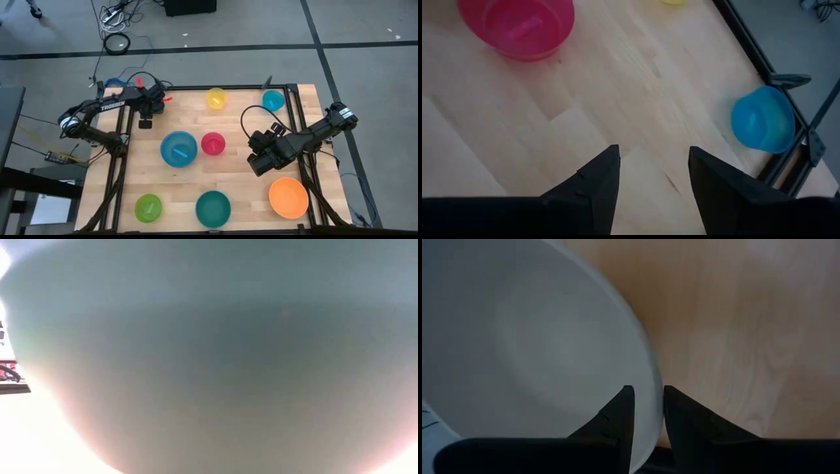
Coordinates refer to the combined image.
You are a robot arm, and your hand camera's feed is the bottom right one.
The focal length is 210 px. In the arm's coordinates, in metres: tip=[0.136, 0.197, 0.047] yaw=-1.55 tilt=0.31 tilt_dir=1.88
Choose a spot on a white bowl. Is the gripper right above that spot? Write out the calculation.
White bowl: pixel (520, 351)
Spot straight below the gripper: (668, 353)
Gap right in the image ≈ -0.118 m
Gap up in the image ≈ -0.004 m
Image right, in the arm's axes = (cos(yaw), sin(yaw)) = (cos(-1.55), sin(-1.55)) = (0.021, -1.000)
Image up, in the arm's axes = (-sin(yaw), cos(yaw)) = (1.000, 0.021)
Move = gap right × image right + gap up × image up = -0.118 × (0.021, -1.000) + (-0.004) × (1.000, 0.021) = (-0.006, 0.118) m
Goal = tip + move = (0.136, 0.197) + (-0.006, 0.118) = (0.130, 0.315) m
Length of the move = √((-0.006)² + 0.118²) = 0.118 m
Lined up (within 0.02 m)? 0.118 ≥ 0.02, so no
